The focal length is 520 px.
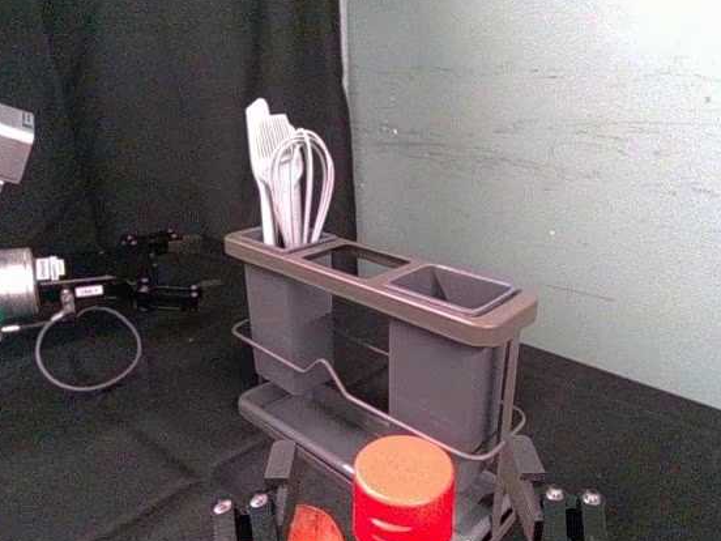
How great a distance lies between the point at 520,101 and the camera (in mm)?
785

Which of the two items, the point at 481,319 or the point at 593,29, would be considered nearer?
the point at 481,319

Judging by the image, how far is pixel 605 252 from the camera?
765 millimetres

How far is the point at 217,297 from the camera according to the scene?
69.0 centimetres

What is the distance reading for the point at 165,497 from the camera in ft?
1.212

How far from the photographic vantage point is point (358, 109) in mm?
1008

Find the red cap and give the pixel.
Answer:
(402,501)

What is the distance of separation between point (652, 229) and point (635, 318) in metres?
0.139

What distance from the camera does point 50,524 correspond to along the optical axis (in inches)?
13.78

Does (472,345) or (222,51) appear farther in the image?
(222,51)

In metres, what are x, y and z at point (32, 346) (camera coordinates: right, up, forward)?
(-0.356, -0.083, 0.557)

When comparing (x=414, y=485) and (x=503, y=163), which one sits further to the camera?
(x=503, y=163)

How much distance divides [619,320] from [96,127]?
0.873m

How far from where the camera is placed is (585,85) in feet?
2.352

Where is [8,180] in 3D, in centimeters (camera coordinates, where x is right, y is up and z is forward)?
(-24.8, 6.3, 36.2)

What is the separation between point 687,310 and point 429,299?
0.608 m

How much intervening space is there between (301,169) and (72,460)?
0.289m

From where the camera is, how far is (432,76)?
0.874m
